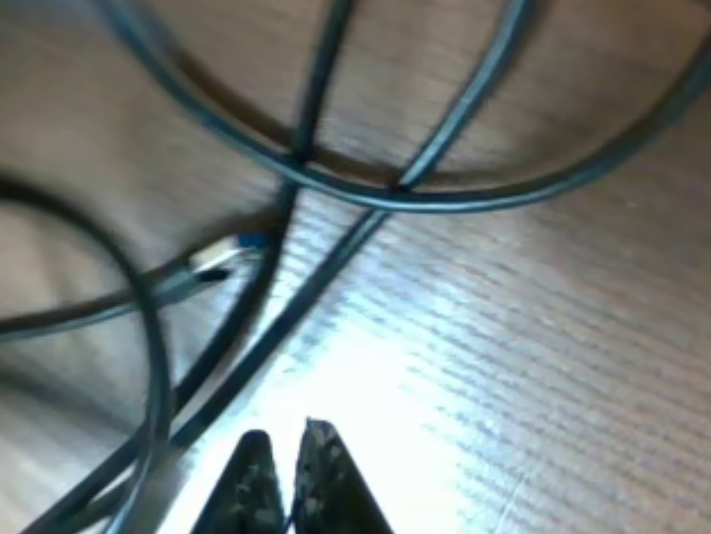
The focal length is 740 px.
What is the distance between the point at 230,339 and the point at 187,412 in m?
0.023

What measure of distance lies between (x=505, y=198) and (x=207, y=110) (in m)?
0.069

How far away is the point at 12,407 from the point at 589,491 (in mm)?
148

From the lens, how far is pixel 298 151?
0.163 m

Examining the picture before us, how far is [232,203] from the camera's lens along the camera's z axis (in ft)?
0.554

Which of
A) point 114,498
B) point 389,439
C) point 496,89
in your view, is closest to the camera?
point 496,89

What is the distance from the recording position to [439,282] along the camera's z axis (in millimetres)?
162

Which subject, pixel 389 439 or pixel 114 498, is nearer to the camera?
pixel 389 439

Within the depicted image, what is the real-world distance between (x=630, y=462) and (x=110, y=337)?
0.403 feet

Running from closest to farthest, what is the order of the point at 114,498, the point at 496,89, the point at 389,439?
1. the point at 496,89
2. the point at 389,439
3. the point at 114,498

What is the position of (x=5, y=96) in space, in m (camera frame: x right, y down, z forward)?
(-0.090, -0.044, 0.178)

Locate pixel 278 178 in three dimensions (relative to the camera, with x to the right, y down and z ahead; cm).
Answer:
(-1.8, -2.0, 16.5)

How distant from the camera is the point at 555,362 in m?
0.159

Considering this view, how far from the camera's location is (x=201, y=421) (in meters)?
0.182

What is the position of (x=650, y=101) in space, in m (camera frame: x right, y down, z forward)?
(0.055, -0.032, 0.145)

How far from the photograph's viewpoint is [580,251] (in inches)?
6.04

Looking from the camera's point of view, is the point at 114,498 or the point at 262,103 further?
the point at 114,498

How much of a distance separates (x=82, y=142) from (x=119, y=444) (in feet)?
0.260

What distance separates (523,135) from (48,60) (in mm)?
114

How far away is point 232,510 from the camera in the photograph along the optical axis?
7.3 cm

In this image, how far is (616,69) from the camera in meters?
0.145

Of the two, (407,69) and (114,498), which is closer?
(407,69)

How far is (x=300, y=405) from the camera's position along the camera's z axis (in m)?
0.175
